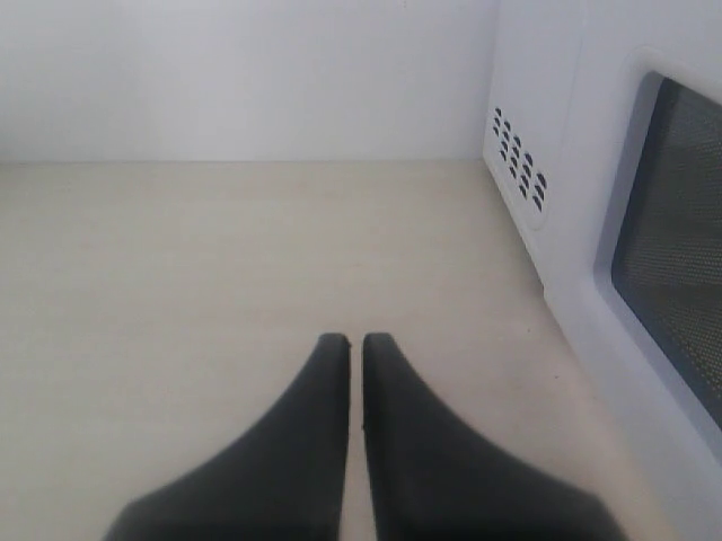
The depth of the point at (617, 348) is 31.9 centimeters.
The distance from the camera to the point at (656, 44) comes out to 27.3 centimeters.
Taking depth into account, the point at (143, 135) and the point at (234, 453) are 64.9 centimeters apart.
